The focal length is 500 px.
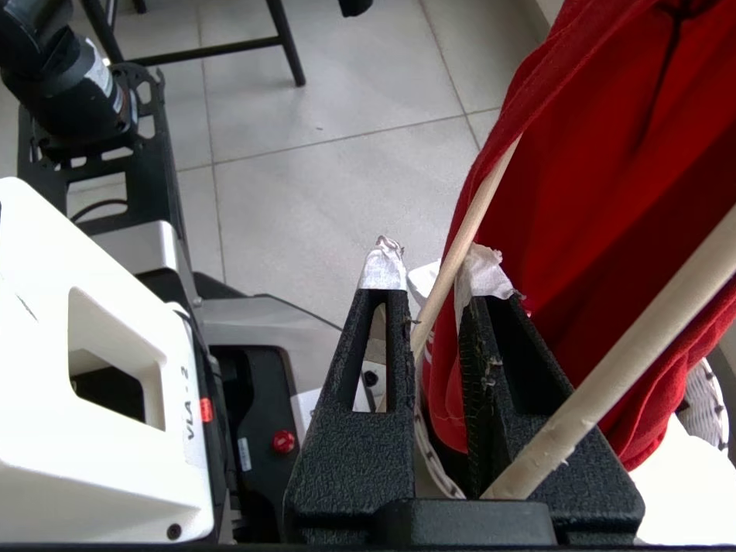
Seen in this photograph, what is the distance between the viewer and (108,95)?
51.1 cm

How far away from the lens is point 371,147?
3.932 ft

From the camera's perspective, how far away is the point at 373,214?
1.11m

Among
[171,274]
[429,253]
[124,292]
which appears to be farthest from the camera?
[429,253]

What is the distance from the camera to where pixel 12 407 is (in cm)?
20.5

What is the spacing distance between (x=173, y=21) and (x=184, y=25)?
4.0 centimetres

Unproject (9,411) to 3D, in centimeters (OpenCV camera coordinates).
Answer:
(-14.2, 5.4, 20.3)

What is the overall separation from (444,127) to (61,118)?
886 millimetres

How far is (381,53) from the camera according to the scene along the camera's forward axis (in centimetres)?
134.9

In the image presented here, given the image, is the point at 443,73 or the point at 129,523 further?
the point at 443,73

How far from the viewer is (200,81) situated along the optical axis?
4.426 feet

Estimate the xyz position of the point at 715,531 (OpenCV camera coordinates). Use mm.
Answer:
(346, 254, 477)

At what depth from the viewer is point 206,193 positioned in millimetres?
1177

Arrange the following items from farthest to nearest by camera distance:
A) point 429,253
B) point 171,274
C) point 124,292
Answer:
point 429,253 > point 171,274 > point 124,292

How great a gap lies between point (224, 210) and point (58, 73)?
0.69 meters

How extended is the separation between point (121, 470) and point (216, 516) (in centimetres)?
15.5

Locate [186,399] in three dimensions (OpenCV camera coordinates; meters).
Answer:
(-0.146, 0.099, 0.408)

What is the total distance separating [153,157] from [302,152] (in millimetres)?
699

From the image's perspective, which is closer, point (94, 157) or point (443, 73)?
point (94, 157)

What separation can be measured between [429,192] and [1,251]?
96.6 centimetres

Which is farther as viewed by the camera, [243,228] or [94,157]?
[243,228]

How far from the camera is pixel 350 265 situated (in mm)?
1057

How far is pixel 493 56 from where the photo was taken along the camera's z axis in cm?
131.2
